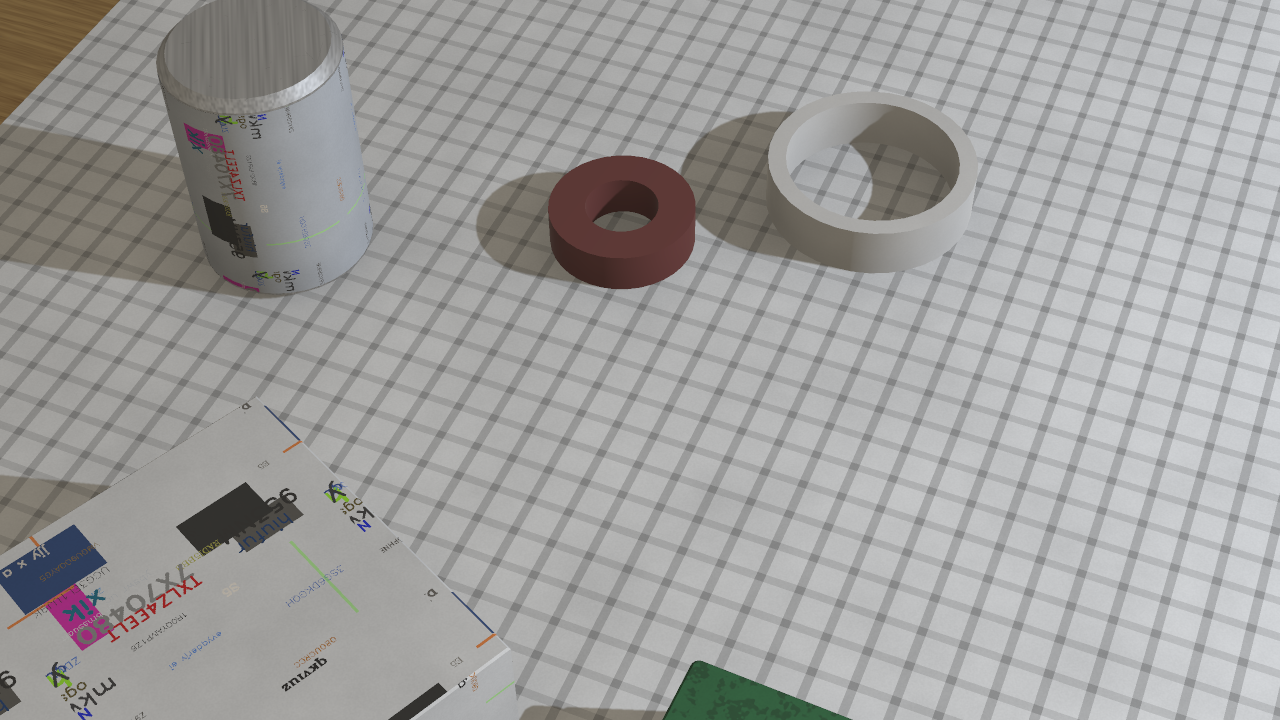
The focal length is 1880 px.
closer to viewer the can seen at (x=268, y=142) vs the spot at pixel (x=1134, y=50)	The can seen at (x=268, y=142)
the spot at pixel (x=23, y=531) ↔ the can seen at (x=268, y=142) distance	7 inches
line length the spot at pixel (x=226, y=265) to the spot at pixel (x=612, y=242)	6 inches
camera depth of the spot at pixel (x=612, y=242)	31 inches
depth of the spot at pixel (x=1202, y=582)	28 inches
